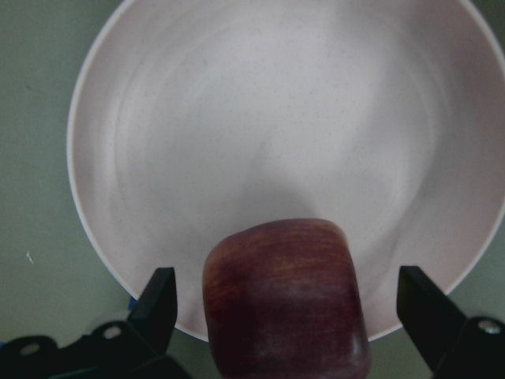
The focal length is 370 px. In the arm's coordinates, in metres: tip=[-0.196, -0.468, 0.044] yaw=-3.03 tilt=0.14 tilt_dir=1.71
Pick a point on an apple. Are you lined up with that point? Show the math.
Apple: at (285, 315)
Where the gripper would land: (285, 277)
Offset right in the image ≈ -0.002 m
Offset up in the image ≈ 0.004 m
Image right, in the arm's axes = (cos(yaw), sin(yaw)) = (cos(-3.03), sin(-3.03)) = (-0.994, -0.111)
Image up, in the arm's axes = (-sin(yaw), cos(yaw)) = (0.111, -0.994)
Move = offset right · image right + offset up · image up = -0.002 · (-0.994, -0.111) + 0.004 · (0.111, -0.994) = (0.002, -0.004) m
Target = tip + move = (-0.196, -0.468) + (0.002, -0.004) = (-0.194, -0.472) m
Distance to move = √(0.002² + (-0.004)²) = 0.004 m
Lined up (within 0.02 m)? 0.004 < 0.02, so yes
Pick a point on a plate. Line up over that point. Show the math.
Plate: at (226, 116)
Where the gripper would land: (285, 277)
Offset right in the image ≈ -0.026 m
Offset up in the image ≈ 0.063 m
Image right, in the arm's axes = (cos(yaw), sin(yaw)) = (cos(-3.03), sin(-3.03)) = (-0.994, -0.111)
Image up, in the arm's axes = (-sin(yaw), cos(yaw)) = (0.111, -0.994)
Move = offset right · image right + offset up · image up = -0.026 · (-0.994, -0.111) + 0.063 · (0.111, -0.994) = (0.033, -0.060) m
Target = tip + move = (-0.196, -0.468) + (0.033, -0.060) = (-0.163, -0.528) m
Distance to move = √(0.033² + (-0.060)²) = 0.068 m
Lined up already (within 0.02 m)? 0.068 ≥ 0.02, so no
